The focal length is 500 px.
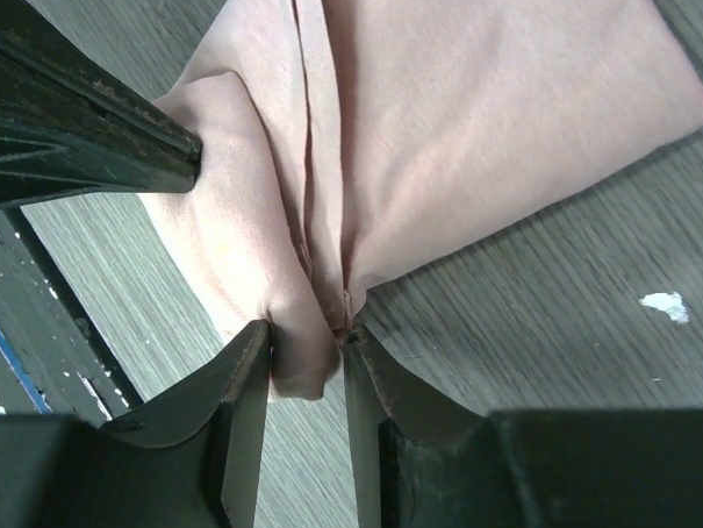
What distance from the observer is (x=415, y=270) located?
149 mm

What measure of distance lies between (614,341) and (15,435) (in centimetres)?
13.5

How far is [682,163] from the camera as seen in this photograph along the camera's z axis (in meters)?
0.12

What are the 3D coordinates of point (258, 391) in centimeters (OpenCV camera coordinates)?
(-2.1, 2.9, 11.2)

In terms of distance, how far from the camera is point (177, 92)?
0.477ft

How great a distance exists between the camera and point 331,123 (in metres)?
0.12

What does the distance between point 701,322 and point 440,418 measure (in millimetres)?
83

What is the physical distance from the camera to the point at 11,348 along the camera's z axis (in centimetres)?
24.7

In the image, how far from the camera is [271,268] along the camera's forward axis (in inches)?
5.38

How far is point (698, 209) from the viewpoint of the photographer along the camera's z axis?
118 mm

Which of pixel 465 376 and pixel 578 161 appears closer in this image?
pixel 578 161

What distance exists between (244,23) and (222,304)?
80 millimetres

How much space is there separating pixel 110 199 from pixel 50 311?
0.08 m

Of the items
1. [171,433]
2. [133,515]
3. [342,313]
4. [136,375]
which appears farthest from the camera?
[136,375]

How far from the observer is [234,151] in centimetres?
14.0

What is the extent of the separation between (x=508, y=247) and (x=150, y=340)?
147 mm

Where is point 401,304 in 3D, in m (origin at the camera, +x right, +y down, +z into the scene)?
(0.015, 0.012, 0.154)

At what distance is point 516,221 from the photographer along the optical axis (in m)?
0.14

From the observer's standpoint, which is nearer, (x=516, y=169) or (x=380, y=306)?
(x=516, y=169)

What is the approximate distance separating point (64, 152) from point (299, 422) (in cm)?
11.8

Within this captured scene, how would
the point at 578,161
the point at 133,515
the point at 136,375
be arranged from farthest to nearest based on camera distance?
the point at 136,375
the point at 578,161
the point at 133,515

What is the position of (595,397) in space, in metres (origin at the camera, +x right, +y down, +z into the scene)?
(0.065, 0.036, 0.138)

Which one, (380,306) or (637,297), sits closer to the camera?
(637,297)
